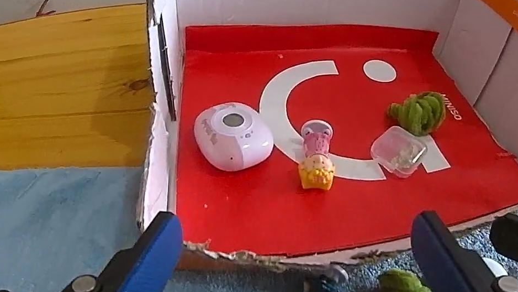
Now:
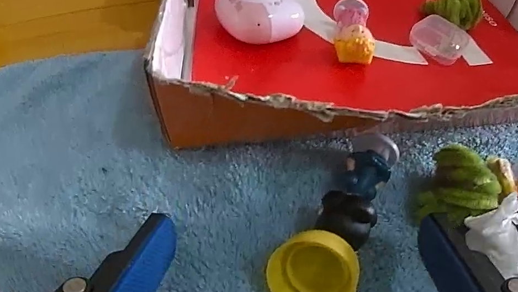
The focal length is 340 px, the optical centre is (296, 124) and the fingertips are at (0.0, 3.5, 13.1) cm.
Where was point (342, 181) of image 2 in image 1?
out of view
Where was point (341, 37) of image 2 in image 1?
[304, 166]
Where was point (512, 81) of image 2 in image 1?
[467, 185]
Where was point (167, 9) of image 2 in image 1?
[151, 160]
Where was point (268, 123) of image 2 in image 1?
[237, 264]
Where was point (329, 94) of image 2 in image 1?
[291, 226]
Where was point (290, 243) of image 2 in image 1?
out of view
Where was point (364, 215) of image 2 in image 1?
out of view
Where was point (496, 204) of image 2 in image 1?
out of view
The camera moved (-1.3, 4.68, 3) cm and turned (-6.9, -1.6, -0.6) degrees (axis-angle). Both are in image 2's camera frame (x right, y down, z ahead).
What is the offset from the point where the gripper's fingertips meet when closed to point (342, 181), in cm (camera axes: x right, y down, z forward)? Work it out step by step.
In image 1: out of view, so can't triangulate
Depth by eye ≈ 13.2 cm
Right of the camera = (x - centre x) × depth / focal length = (342 - 296) × 13.2 / 340 = 1.8 cm
Down from the camera = (y - centre y) × depth / focal length = (181 - 124) × 13.2 / 340 = 2.2 cm
From the fingertips = (right, down, depth) - fingertips = (1.8, 2.2, 13.2) - (0.0, 3.5, 13.1) = (1.8, -1.3, 0.1) cm
Between the fingers? maybe
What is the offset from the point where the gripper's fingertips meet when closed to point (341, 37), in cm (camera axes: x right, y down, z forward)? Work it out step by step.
In image 1: (304, 166)
Lens distortion: small
With the camera's turn undone = (304, 166) rotated by (6.9, 1.6, 0.6) degrees = (313, 125)
Shift in y = 125 - 37 = 88 px
Pixels from centre = 125 - 124 = 1 px
Depth = (focal length × move down - pixels from centre × move ahead) / shift = (340 × 4.68 - 1 × 3) / 88 = (1591.2 - 3) / 88 = 1588.2 / 88 = 18.0 cm
Right of the camera ≈ 2.5 cm
Down from the camera ≈ -4.8 cm
From the fingertips = (right, down, depth) - fingertips = (2.5, -4.8, 18.0) - (0.0, 3.5, 13.1) = (2.5, -8.3, 4.9) cm
Between the fingers? no
